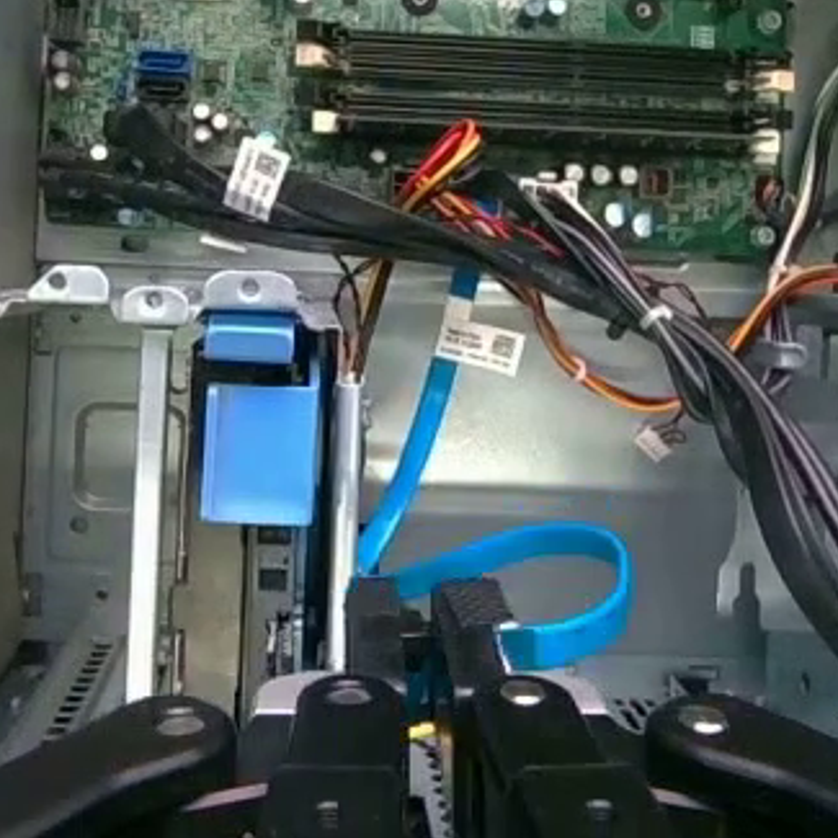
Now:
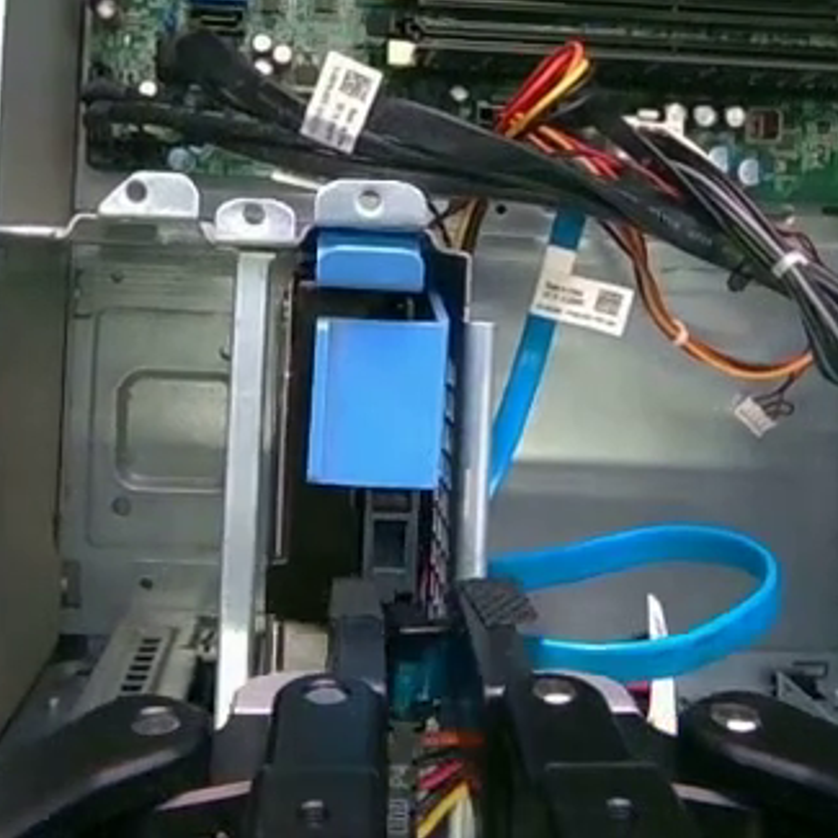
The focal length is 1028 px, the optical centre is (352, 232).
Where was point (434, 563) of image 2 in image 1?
[309, 584]
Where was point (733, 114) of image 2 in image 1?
[627, 173]
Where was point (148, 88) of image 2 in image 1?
[99, 153]
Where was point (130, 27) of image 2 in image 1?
[85, 94]
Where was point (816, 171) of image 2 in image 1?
[706, 222]
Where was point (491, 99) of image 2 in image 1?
[405, 162]
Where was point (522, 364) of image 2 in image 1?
[427, 400]
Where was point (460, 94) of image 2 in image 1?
[379, 156]
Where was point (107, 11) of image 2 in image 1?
[62, 83]
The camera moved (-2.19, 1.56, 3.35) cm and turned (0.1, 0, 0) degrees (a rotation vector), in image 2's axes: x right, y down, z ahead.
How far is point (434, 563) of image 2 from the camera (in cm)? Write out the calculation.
In image 1: (309, 584)
Lens distortion: small
Without the rotation = (309, 584) rotated by (-0.1, 0, 0) degrees = (309, 586)
Parallax in x = 309 - 434 = -125 px
Pixels from centre = 309 - 352 = -43 px
Depth = (focal length * move right - pixels from centre * move ahead) / parallax = (1028 * (-2.19) - (-43) * 3.35) / (-125) = (-2251.32 - (-144.05)) / (-125) = -2107.27 / (-125) = 16.9 cm
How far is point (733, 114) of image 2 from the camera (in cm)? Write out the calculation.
In image 1: (627, 173)
Lens distortion: small
Without the rotation = (627, 173) rotated by (-0.1, 0, 0) degrees = (627, 175)
Parallax in x = 627 - 733 = -106 px
Pixels from centre = 627 - 352 = 275 px
Depth = (focal length * move right - pixels from centre * move ahead) / parallax = (1028 * (-2.19) - 275 * 3.35) / (-106) = (-2251.32 - 921.25) / (-106) = -3172.57 / (-106) = 29.9 cm
